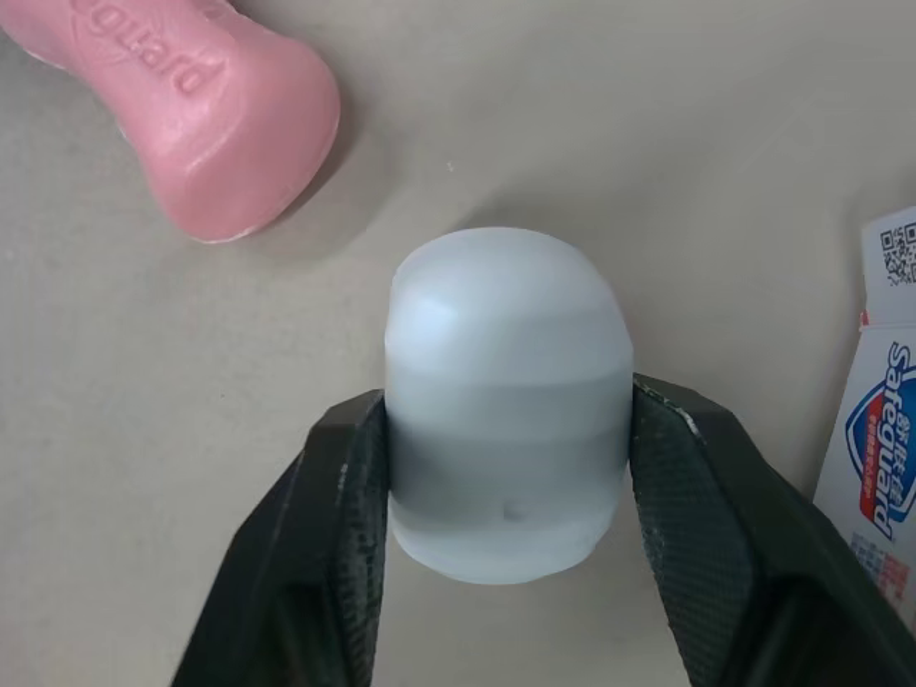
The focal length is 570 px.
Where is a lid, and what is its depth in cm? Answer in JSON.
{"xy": [510, 357], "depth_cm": 8.3}
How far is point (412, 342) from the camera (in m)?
0.092
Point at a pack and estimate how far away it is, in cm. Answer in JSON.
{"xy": [883, 388], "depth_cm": 9.9}
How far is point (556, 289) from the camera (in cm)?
9.0
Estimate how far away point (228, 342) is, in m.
0.128
